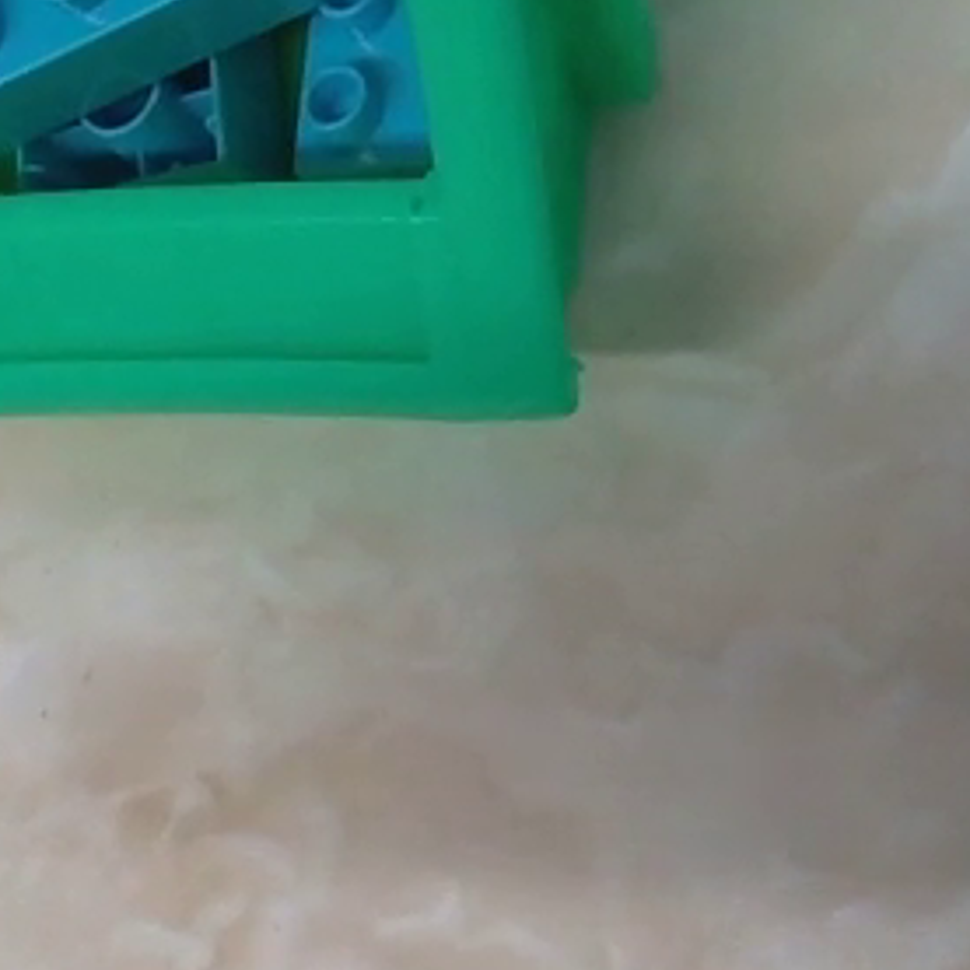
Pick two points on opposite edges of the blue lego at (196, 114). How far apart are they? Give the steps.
Actual size ≈ 3.1 cm
Edges: (70, 125), (283, 107)
Size in pixels = sqrt((283 - 70)^2 + (125 - 107)^2) = 214 px
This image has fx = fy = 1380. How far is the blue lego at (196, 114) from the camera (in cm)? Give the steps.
Depth = focal length * actual size / size in pixels = 1380 * 3.1 / 214 = 20.0 cm
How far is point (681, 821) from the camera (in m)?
0.18
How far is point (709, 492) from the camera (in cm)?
18.2
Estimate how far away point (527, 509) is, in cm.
18.9
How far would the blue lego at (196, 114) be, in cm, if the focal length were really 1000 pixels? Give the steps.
Depth = focal length * actual size / size in pixels = 1000 * 3.1 / 214 = 14.5 cm
